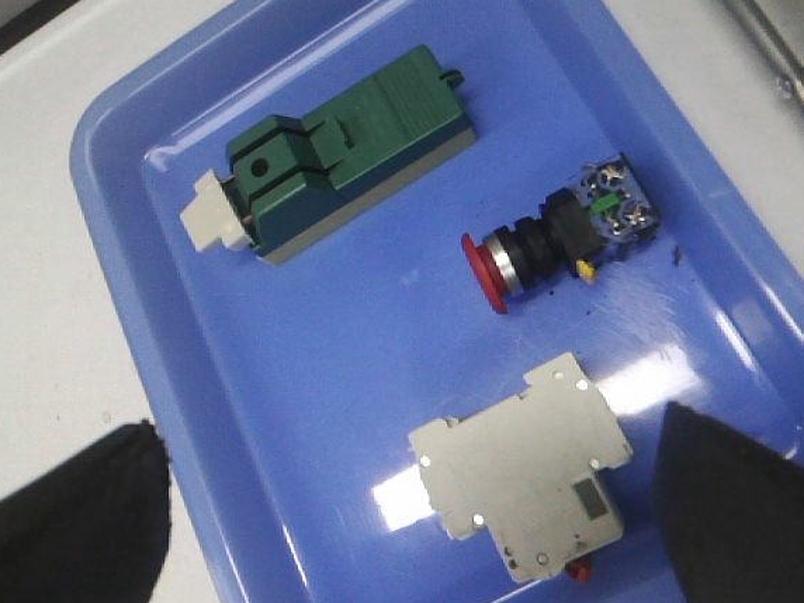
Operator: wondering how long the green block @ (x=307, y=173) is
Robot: 0.120m
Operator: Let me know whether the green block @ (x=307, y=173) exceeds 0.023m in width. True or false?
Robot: True
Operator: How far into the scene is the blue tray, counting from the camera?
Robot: 0.337m
